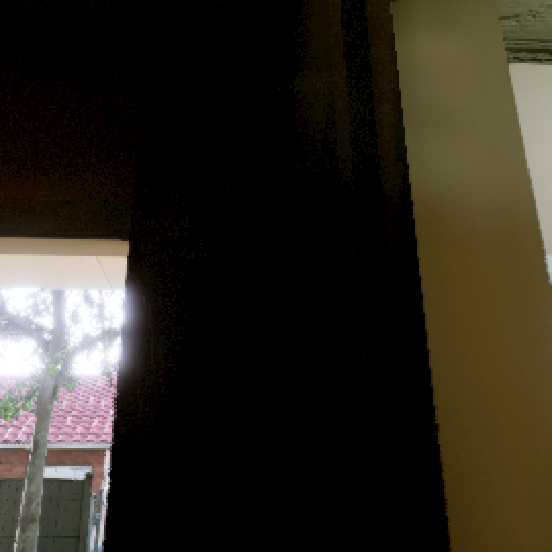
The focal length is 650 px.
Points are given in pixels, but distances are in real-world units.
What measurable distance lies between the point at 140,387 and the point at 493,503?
46 centimetres

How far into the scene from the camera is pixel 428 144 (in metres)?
0.80

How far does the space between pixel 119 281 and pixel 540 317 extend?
14.0ft

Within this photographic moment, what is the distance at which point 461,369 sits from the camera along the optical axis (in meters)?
0.72

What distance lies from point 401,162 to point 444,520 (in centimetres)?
40

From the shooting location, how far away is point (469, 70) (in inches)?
32.9

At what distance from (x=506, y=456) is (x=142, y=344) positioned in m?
0.48

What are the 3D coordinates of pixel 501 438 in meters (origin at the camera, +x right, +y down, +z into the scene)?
(0.23, 0.16, 0.71)

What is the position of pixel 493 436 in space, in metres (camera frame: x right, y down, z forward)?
(0.22, 0.16, 0.71)

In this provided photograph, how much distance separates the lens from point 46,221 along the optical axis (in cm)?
190

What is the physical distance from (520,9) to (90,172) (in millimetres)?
1423

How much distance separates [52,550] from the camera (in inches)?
820

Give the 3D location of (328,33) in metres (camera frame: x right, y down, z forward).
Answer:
(0.12, -0.55, 1.40)

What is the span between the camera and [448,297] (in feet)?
2.45

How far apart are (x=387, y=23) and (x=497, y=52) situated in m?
0.15

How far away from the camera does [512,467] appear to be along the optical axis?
70 cm

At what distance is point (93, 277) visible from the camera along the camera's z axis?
15.3 feet

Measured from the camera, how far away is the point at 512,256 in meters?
0.77
